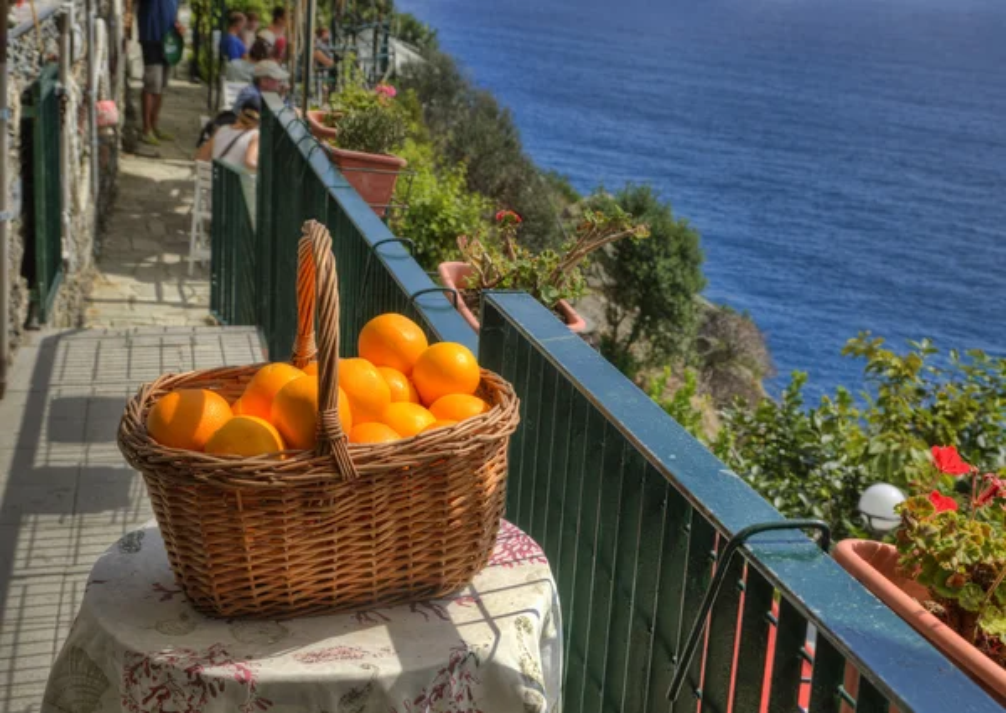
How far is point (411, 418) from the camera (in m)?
1.99
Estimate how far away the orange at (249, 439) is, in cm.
177.9
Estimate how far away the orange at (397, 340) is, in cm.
223.4
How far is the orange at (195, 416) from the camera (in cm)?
181.8
